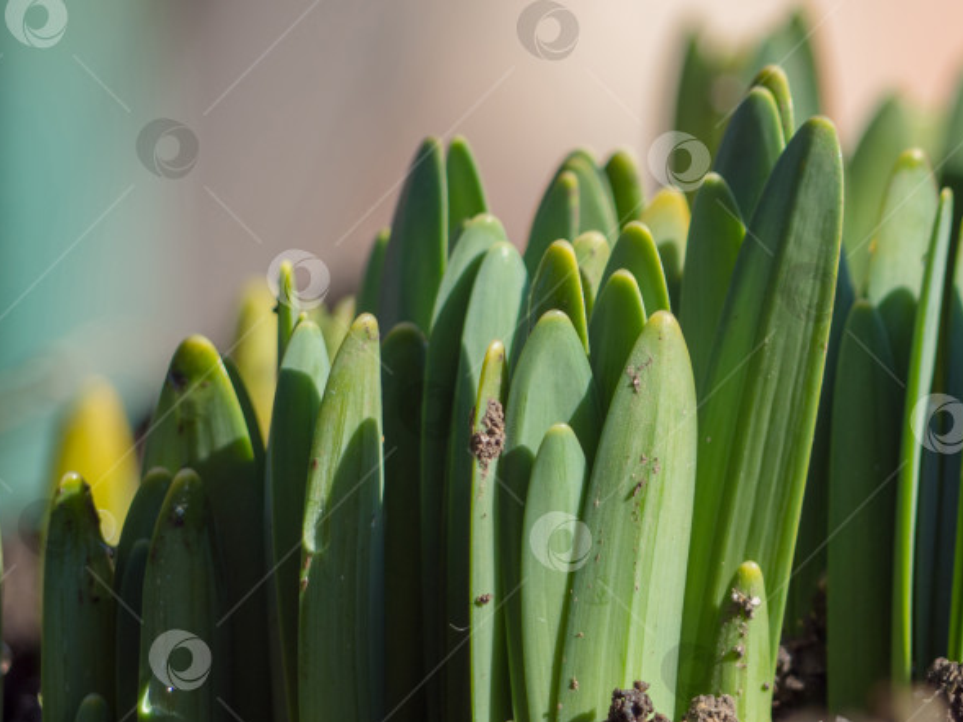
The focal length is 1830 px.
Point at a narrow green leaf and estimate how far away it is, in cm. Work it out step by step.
Pixel: (767, 384)
Edges: (684, 703), (821, 120)
Span in pixels = √((821 − 684)² + (703 − 120)²) = 599 px
Actual span ≈ 8.0 cm
Distance from the camera = focal length × actual span ÷ span in pixels = 1830 × 8.0 ÷ 599 = 24.4 cm
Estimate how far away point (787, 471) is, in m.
0.247
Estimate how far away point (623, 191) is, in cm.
29.4
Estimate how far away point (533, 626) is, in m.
0.233
